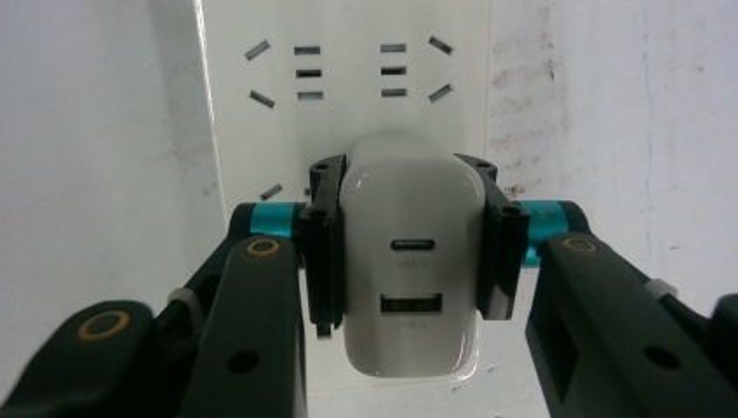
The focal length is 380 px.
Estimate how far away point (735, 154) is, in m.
0.160
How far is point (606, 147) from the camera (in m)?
0.155
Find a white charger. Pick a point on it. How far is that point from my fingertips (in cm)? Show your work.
Where the fingertips would meet: pixel (398, 230), depth ≈ 11.2 cm
White charger: pixel (409, 269), depth ≈ 7.6 cm
Forward = object depth - fingertip depth = 7.6 - 11.2 = -3.6 cm
Right of the fingertips ≈ 0.0 cm
Down from the fingertips ≈ 0.6 cm
Total distance = sqrt(forward^2 + right^2 + down^2) = sqrt((-3.6)^2 + 0.0^2 + 0.6^2) = 3.6 cm
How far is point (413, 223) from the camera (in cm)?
7.7
